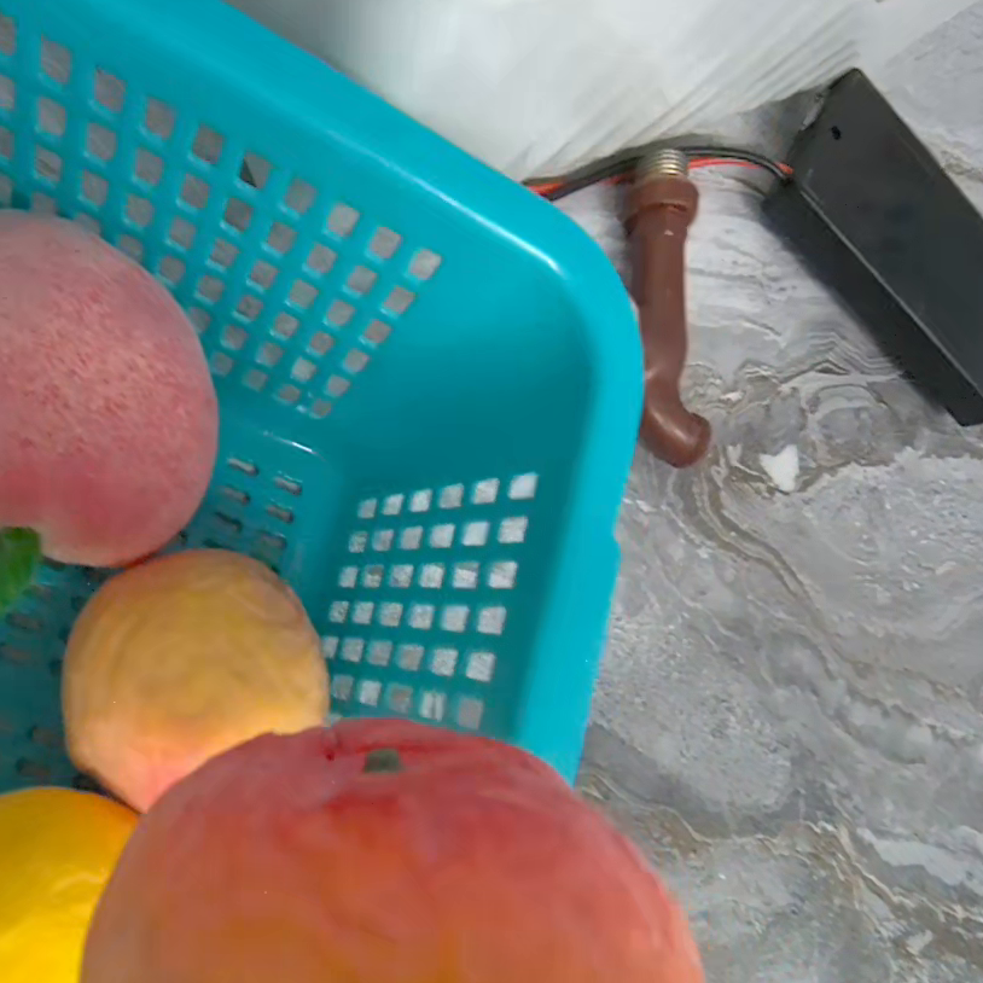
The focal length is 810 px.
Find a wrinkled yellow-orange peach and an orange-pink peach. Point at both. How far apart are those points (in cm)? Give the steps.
Wrinkled yellow-orange peach: at (193, 672), depth: about 18.3 cm
Orange-pink peach: at (32, 411), depth: about 16.4 cm
Difference across the image: about 5.8 cm
Depth difference = 18.3 - 16.4 = 1.9 cm
Distance = sqrt(difference across the image^2 + depth difference^2) = sqrt(5.8^2 + 1.9^2) = 6.1 cm
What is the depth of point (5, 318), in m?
0.162
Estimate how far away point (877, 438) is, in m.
0.363
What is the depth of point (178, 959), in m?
0.076
